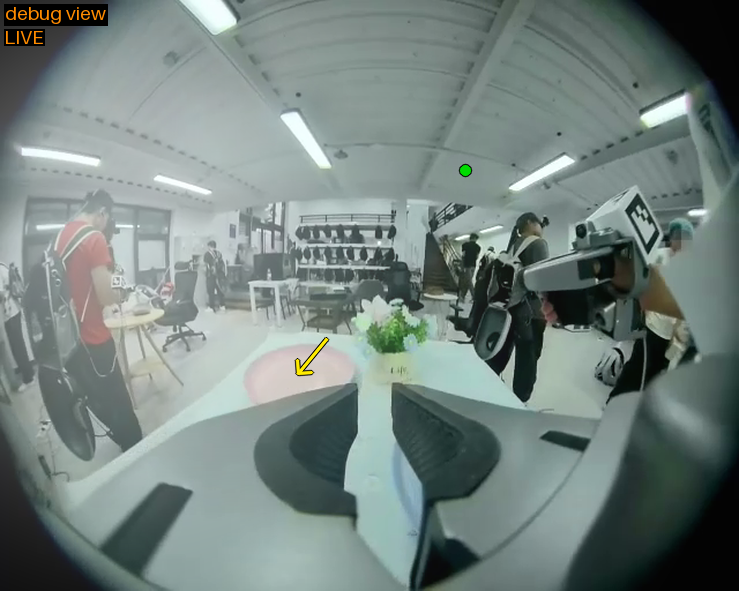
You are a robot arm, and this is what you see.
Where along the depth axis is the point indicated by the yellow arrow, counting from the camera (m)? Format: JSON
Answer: {"estimate_m": 0.39}
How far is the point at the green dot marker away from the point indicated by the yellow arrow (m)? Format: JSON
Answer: {"estimate_m": 3.61}
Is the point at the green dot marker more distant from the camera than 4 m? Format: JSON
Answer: {"estimate": false}
